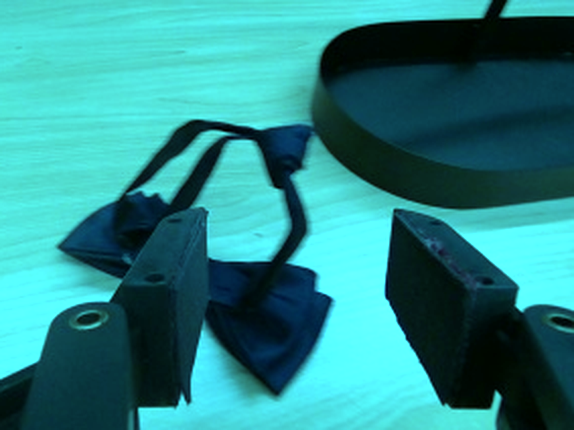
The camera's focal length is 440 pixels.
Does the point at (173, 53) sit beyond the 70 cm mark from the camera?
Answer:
No.
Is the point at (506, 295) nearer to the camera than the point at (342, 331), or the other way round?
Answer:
point at (506, 295)
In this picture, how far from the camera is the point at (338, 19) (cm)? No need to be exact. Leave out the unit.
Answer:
38
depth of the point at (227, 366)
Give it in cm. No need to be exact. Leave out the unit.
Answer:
17
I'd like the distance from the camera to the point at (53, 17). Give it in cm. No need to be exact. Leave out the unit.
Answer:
32
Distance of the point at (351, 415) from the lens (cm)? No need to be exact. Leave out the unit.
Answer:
16
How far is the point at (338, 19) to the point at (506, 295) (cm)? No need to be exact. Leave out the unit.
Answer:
36
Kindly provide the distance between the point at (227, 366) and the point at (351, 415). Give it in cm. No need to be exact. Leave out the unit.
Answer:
5
